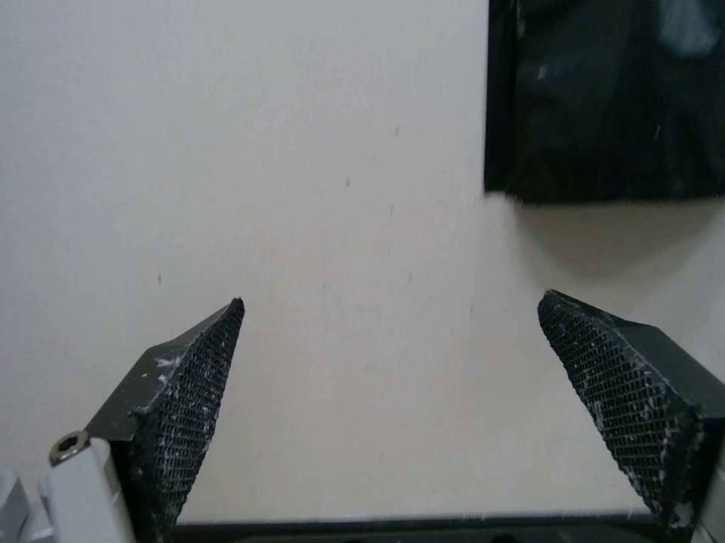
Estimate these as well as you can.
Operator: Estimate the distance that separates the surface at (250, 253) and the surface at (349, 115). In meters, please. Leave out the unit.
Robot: 0.180
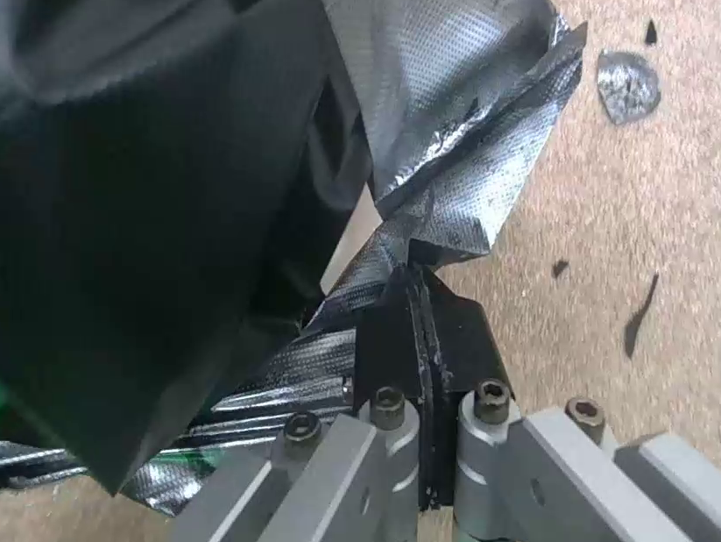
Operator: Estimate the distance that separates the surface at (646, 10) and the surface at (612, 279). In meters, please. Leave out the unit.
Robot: 0.227
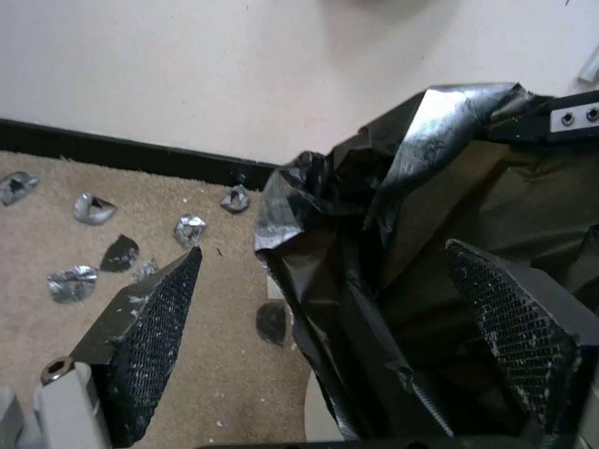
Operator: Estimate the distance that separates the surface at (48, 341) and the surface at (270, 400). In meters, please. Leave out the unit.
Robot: 0.317
